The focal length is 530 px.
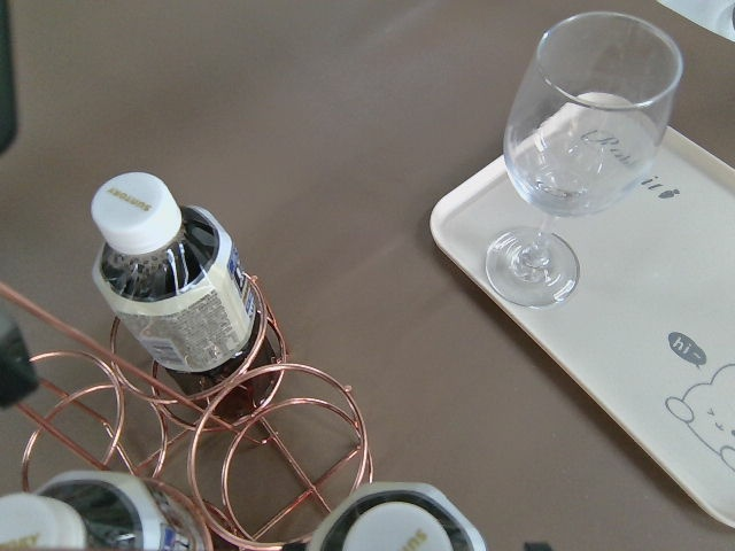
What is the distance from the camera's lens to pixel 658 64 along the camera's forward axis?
24.5 cm

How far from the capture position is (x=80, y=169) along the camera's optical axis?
1.655ft

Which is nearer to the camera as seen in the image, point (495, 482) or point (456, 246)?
point (495, 482)

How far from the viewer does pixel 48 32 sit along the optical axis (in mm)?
606

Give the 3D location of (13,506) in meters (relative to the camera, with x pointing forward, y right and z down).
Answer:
(0.153, -0.103, 0.068)

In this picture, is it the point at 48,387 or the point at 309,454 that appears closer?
the point at 309,454

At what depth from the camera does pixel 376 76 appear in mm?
526

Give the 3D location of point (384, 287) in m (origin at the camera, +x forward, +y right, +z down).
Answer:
(0.416, 0.012, 0.011)

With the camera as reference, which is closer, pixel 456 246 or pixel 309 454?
pixel 309 454

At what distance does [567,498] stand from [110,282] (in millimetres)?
294

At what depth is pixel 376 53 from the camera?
54.1cm

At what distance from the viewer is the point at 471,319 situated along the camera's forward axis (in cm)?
39.7

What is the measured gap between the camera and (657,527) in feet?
1.060

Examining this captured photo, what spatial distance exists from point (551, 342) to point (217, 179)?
318 millimetres

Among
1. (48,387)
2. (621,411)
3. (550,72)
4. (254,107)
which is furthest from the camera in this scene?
(254,107)

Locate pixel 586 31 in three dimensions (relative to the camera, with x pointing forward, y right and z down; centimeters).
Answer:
(25.4, 10.4, -11.6)

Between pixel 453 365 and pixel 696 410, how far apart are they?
0.162 metres

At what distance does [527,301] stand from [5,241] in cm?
45.2

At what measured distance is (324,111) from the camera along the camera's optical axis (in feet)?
1.672

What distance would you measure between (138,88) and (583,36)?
0.457m

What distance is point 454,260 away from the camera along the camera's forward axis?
415 mm

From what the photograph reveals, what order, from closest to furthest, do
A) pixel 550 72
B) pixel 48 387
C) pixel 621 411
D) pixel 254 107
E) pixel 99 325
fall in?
1. pixel 550 72
2. pixel 621 411
3. pixel 48 387
4. pixel 99 325
5. pixel 254 107

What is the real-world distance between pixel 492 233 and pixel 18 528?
35.8 cm
